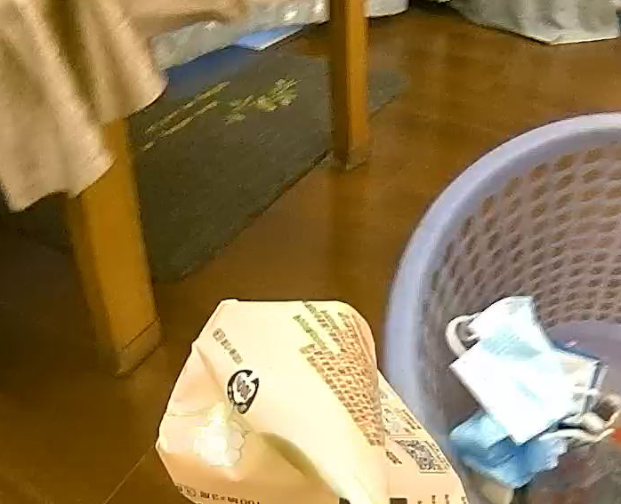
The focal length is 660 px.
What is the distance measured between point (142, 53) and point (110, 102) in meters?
0.031

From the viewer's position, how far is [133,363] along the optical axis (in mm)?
540

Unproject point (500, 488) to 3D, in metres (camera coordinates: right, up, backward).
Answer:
(0.090, -0.111, -0.295)

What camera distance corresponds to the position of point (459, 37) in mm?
1241

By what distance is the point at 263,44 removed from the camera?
3.803 ft

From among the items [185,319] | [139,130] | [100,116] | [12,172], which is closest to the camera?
[100,116]

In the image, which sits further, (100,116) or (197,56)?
(197,56)

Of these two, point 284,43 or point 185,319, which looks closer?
point 185,319

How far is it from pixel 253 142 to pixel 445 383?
23.34 inches

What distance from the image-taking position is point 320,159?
808 millimetres

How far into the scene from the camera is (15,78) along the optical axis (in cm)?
34.2

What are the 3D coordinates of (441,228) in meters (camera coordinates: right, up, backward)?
(0.061, 0.012, -0.311)

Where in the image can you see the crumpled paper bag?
(298, 427)

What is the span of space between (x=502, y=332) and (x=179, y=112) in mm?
720

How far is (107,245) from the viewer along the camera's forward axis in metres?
0.472

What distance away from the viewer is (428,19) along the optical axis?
1.338 meters

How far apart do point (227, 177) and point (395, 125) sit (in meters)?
0.253

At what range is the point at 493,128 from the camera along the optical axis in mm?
894
